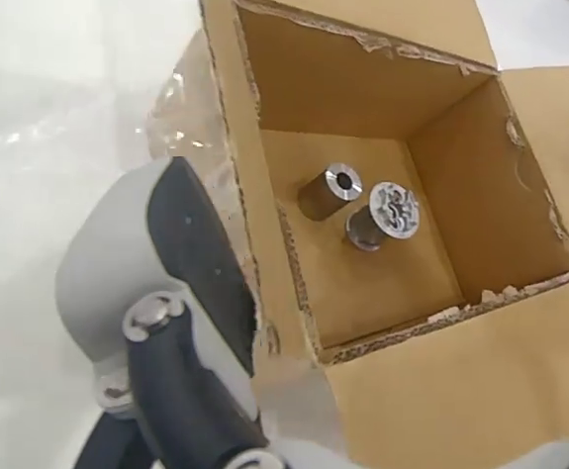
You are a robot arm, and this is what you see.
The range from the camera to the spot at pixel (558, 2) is 3012 millimeters.
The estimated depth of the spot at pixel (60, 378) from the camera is 347 millimeters.
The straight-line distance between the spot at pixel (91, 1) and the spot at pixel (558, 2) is 3696 millimeters.
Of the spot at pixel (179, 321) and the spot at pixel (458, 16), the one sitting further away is the spot at pixel (458, 16).
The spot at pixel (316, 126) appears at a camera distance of 494 millimeters.
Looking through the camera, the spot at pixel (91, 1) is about 453 millimeters away.
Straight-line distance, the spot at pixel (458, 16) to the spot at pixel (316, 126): 188 millimeters.
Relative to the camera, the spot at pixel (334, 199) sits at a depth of 433 millimeters.
